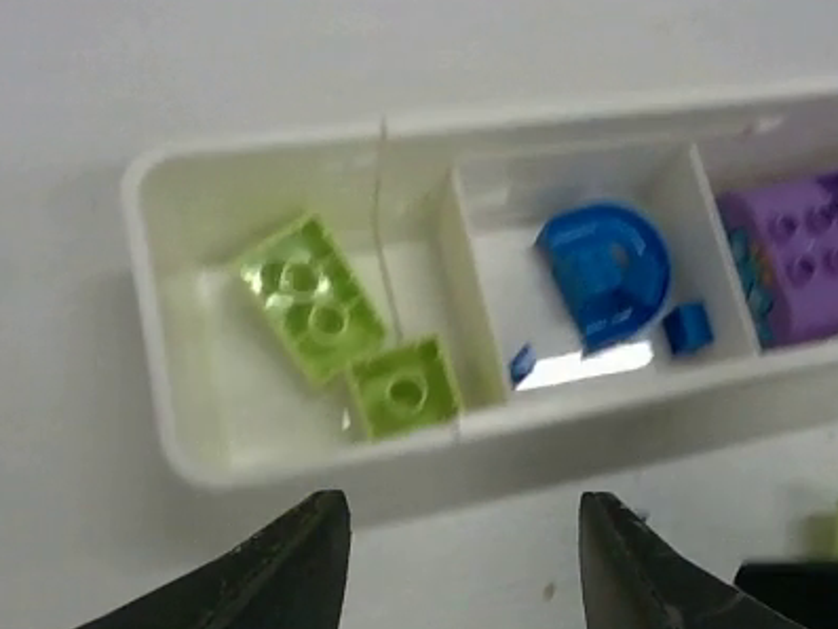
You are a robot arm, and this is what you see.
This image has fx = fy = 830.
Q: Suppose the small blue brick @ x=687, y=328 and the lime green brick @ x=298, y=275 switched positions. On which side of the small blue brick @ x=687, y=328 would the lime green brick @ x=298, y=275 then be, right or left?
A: right
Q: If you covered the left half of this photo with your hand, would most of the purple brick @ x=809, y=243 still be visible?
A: yes
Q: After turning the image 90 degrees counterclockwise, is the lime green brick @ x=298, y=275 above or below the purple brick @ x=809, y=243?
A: below
